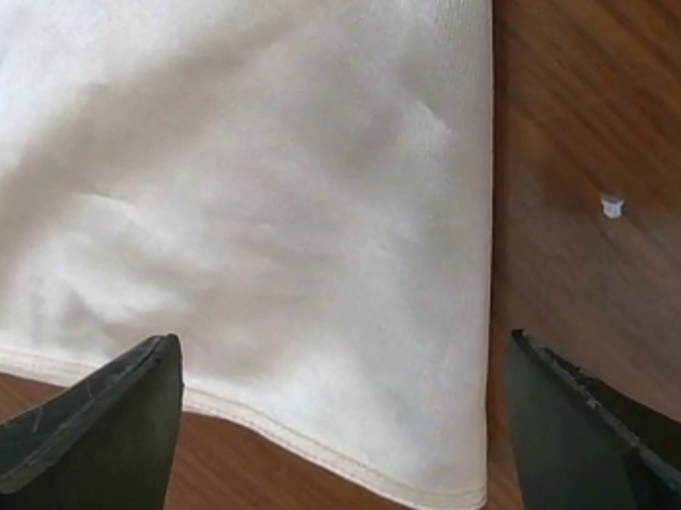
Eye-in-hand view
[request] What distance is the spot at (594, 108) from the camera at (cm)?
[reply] 15.5 centimetres.
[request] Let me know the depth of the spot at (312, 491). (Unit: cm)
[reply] 26.0 centimetres.
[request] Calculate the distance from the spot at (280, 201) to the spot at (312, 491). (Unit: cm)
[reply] 11.2 centimetres.
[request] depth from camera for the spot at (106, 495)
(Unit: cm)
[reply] 10.4 centimetres.
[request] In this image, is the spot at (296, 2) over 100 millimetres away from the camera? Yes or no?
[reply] Yes.
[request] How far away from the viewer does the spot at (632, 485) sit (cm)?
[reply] 8.2 centimetres.
